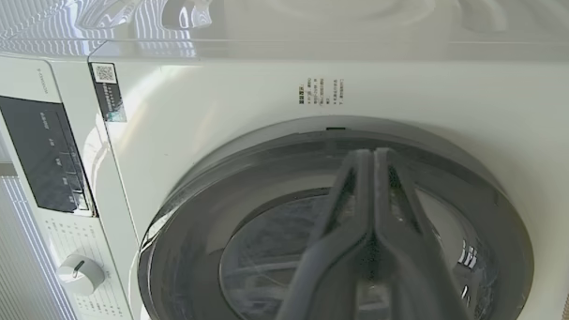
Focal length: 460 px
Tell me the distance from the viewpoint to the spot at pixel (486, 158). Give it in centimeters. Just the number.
45.4
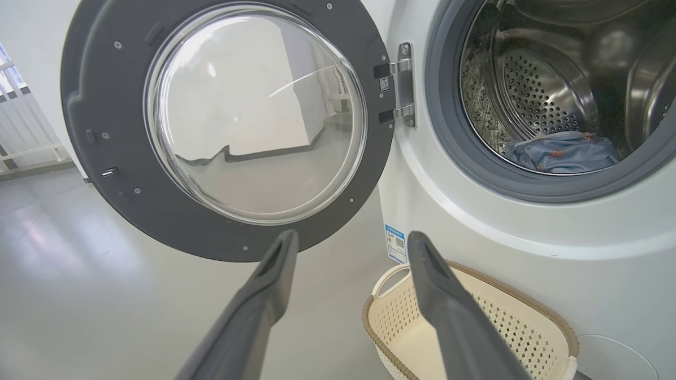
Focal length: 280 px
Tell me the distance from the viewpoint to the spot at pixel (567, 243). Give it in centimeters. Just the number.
34.3
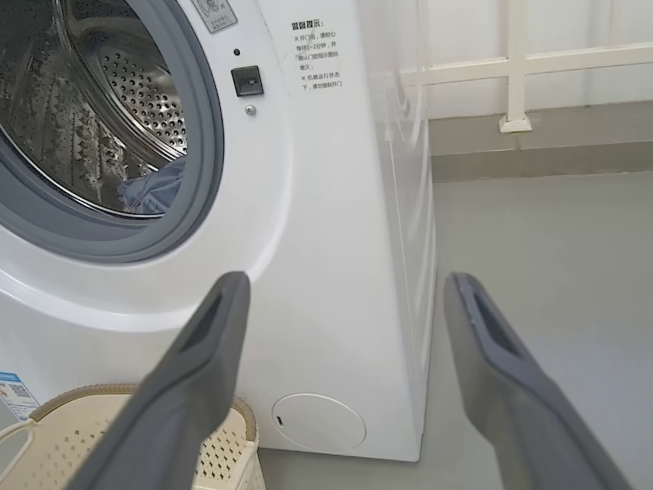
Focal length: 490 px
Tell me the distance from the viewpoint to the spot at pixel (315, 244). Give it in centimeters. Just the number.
39.0
